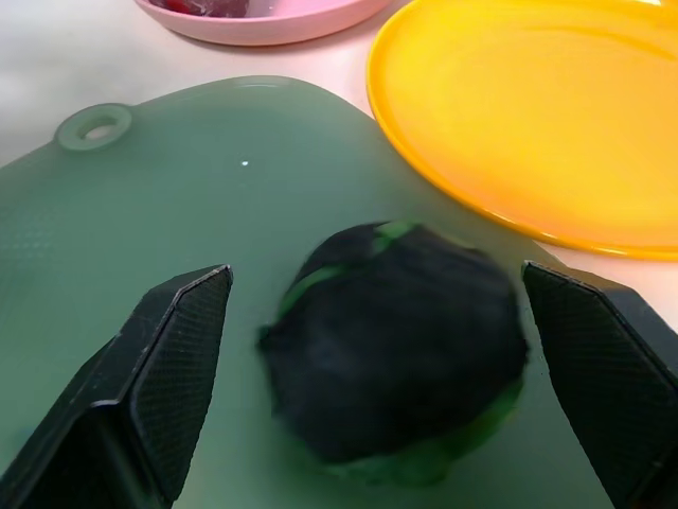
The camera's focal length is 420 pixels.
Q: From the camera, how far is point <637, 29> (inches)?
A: 8.7 in
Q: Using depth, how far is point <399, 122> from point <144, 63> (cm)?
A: 15.5 cm
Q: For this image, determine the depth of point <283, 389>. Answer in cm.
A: 9.4 cm
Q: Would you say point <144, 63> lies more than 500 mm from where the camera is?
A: No
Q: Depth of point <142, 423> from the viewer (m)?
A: 0.058 m
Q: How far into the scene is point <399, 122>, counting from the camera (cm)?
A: 18.9 cm
